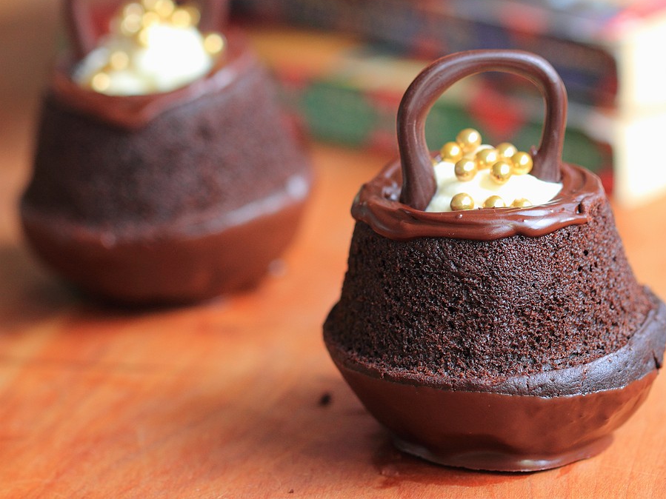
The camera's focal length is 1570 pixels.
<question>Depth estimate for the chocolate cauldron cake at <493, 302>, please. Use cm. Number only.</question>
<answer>29.8</answer>
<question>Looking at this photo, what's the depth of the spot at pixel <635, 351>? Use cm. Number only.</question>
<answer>30.5</answer>
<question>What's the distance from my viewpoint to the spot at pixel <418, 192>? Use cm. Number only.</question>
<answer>30.6</answer>
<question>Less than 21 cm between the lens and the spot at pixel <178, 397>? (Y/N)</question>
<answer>N</answer>
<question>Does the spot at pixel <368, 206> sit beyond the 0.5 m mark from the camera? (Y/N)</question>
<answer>N</answer>
